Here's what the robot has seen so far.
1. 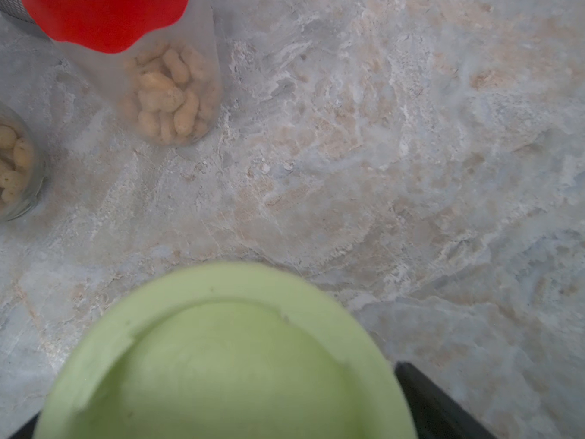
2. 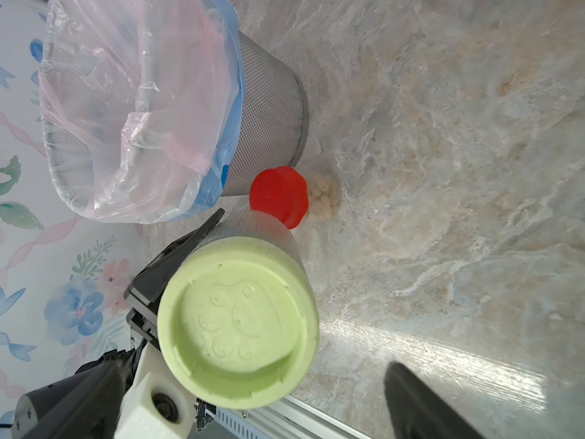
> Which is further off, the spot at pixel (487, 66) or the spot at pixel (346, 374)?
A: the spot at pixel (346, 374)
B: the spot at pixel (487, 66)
A: the spot at pixel (346, 374)
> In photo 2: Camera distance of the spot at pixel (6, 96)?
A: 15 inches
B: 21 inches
B: 21 inches
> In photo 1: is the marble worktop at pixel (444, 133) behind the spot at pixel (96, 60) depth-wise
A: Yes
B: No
A: Yes
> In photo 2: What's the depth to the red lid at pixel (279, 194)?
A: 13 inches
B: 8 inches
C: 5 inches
A: 13 inches
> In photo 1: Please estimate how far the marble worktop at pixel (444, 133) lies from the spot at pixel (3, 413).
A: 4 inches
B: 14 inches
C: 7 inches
B: 14 inches
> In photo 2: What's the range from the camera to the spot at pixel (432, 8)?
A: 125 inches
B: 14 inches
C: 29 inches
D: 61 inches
B: 14 inches
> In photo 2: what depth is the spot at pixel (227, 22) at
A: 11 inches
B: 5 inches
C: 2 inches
A: 11 inches
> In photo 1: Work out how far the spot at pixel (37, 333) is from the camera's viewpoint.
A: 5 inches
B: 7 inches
B: 7 inches
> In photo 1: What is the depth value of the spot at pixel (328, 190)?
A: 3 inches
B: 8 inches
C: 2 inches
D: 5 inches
B: 8 inches
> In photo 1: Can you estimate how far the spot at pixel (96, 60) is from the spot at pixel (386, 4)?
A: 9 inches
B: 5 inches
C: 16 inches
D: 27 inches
A: 9 inches
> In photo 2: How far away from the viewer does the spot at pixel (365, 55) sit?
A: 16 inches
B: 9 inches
A: 16 inches
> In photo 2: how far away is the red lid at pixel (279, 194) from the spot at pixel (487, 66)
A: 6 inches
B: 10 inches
B: 10 inches
